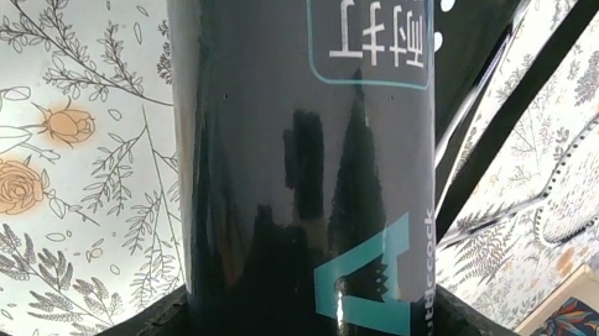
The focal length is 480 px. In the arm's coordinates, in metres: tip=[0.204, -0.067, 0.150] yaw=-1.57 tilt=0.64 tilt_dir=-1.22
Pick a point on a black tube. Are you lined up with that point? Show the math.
Black tube: at (306, 119)
Where the gripper would land, going straight down: (155, 124)
Gap right in the image: about -0.011 m, after correcting for the viewing angle (in raw pixels, the point is right of the landing spot)
Gap up in the image: about 0.064 m
Image right, in the arm's axes = (cos(yaw), sin(yaw)) = (cos(-1.57), sin(-1.57)) = (0.001, -1.000)
Image up, in the arm's axes = (-sin(yaw), cos(yaw)) = (1.000, 0.001)
Move = gap right * image right + gap up * image up = -0.011 * (0.001, -1.000) + 0.064 * (1.000, 0.001) = (0.064, 0.011) m
Goal = tip + move = (0.204, -0.067) + (0.064, 0.011) = (0.268, -0.056) m
Length of the move = sqrt(0.064^2 + 0.011^2) = 0.065 m
Lined up (within 0.02 m)? 0.065 >= 0.02, so no
